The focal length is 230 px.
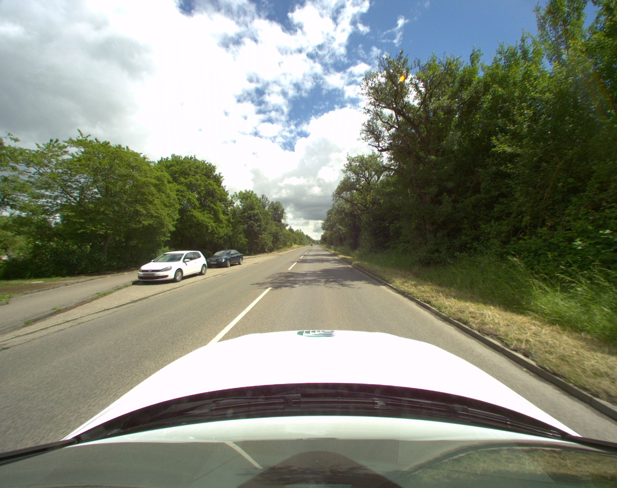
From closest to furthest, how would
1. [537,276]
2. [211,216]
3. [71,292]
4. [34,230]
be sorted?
[537,276] < [71,292] < [34,230] < [211,216]

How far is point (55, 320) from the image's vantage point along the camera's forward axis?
5.54 meters

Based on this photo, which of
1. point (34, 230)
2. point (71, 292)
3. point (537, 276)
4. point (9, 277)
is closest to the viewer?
point (537, 276)

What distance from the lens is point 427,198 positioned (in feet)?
35.9

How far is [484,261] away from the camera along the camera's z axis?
6.67 meters

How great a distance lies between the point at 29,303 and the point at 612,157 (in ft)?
52.4

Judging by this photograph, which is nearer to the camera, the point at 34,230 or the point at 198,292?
the point at 198,292

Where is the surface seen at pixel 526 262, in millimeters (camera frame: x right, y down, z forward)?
(6062, 549, 6558)

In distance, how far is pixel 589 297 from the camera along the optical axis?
153 inches

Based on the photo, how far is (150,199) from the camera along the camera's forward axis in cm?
2076

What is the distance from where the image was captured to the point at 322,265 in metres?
16.1

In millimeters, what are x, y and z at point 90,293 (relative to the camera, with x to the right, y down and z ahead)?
(-7939, 1792, 8230)

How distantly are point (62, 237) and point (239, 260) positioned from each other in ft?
46.9

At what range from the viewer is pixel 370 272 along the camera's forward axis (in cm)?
1113

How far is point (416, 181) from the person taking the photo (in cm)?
1062

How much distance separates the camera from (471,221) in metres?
9.60

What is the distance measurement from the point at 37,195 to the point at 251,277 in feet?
54.5

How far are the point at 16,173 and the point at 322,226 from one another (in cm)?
5351

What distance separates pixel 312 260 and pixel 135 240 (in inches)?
737

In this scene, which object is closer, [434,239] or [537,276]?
[537,276]

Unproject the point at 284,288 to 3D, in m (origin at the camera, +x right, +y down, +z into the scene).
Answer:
(-1.00, 1.57, 8.00)

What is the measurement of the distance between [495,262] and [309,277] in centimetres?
693

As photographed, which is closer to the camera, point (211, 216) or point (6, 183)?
point (6, 183)
